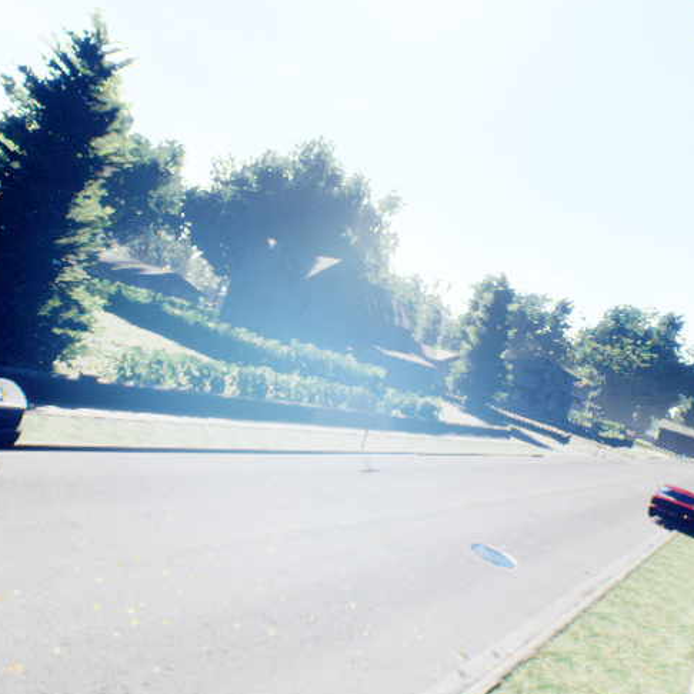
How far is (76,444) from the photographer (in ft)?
35.3

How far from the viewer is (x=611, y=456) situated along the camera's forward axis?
1821 inches

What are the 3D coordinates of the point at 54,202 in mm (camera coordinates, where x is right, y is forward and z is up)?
(-8377, 13316, 4207)

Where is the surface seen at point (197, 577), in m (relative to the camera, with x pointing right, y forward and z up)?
(-2.25, 7.36, -3.49)

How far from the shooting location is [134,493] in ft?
31.1

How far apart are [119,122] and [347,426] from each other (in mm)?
14938

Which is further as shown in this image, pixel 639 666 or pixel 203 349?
pixel 203 349

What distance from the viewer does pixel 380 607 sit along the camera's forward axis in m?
7.94

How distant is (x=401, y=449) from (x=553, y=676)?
42.7 ft

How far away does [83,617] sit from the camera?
5.96 metres

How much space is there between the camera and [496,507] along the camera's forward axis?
15.8m

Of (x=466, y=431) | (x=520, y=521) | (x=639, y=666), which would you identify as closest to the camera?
(x=639, y=666)

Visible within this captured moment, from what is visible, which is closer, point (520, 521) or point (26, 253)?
point (26, 253)

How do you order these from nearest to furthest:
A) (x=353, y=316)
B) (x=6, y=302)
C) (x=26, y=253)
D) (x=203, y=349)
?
1. (x=26, y=253)
2. (x=6, y=302)
3. (x=203, y=349)
4. (x=353, y=316)

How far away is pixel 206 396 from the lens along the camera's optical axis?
54.5 feet

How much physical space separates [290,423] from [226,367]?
3.48 meters

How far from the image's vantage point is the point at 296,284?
42.7 meters

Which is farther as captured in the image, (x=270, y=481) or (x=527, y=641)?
(x=270, y=481)

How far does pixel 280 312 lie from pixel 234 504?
33.4 meters

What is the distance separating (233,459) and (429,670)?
7.84 metres

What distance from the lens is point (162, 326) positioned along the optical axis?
39015mm

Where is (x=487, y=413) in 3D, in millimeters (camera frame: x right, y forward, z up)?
(16119, 51965, -7449)

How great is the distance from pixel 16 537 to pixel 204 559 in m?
2.70
